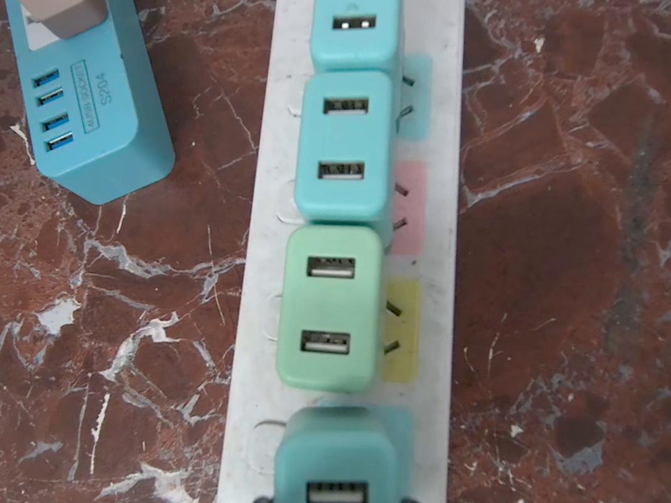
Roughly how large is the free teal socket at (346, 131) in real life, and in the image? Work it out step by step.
True size: about 4.1 cm
Edges: (343, 222), (348, 72)
Size in the image = sqrt((348 - 343)^2 + (222 - 72)^2) = 150 px
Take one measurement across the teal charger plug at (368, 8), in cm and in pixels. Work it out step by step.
True size: about 2.5 cm
Edges: (313, 8), (400, 9)
Size in the image = sqrt((400 - 313)^2 + (9 - 8)^2) = 87 px
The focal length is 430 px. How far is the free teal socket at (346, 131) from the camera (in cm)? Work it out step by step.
Distance from the camera = focal length * true size / size in the image = 430 * 4.1 / 150 = 11.8 cm
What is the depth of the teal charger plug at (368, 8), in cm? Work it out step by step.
Distance from the camera = focal length * true size / size in the image = 430 * 2.5 / 87 = 12.4 cm
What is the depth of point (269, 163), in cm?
17.0
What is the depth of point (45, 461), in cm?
19.3
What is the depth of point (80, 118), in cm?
18.6
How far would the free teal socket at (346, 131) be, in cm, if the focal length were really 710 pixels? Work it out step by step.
Distance from the camera = focal length * true size / size in the image = 710 * 4.1 / 150 = 19.4 cm
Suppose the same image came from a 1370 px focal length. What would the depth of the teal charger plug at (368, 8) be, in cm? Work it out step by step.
Distance from the camera = focal length * true size / size in the image = 1370 * 2.5 / 87 = 39.4 cm
